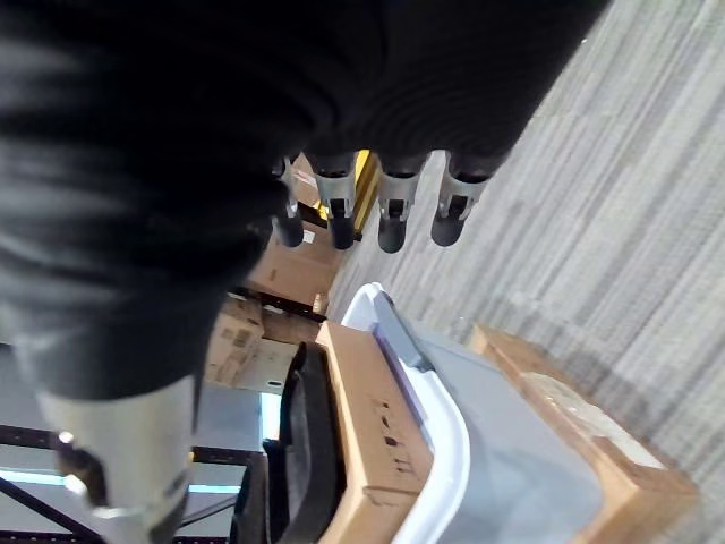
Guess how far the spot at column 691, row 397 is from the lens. Roughly 486 millimetres
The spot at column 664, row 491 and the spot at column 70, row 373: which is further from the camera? The spot at column 664, row 491
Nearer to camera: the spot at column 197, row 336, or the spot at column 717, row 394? The spot at column 197, row 336
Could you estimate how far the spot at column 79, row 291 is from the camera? Roughly 66 millimetres
